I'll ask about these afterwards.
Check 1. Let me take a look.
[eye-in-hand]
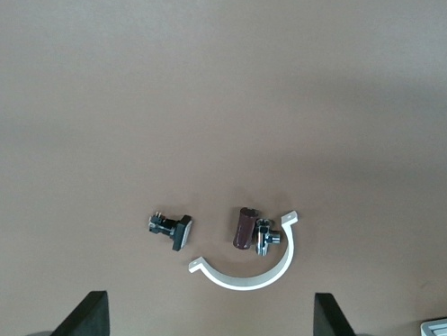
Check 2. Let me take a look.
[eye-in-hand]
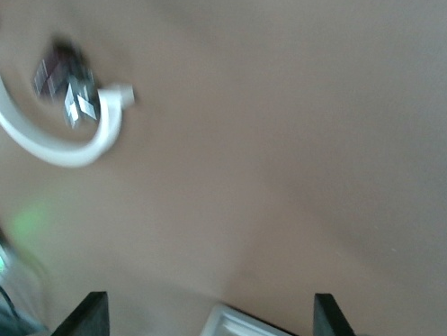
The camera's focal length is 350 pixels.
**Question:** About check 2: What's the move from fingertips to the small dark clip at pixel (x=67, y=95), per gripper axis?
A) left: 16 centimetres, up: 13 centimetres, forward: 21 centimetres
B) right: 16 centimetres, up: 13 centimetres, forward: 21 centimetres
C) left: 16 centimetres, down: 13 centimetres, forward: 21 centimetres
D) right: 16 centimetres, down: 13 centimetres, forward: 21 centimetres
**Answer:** A

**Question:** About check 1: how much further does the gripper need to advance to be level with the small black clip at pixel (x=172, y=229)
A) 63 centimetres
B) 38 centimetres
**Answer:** B

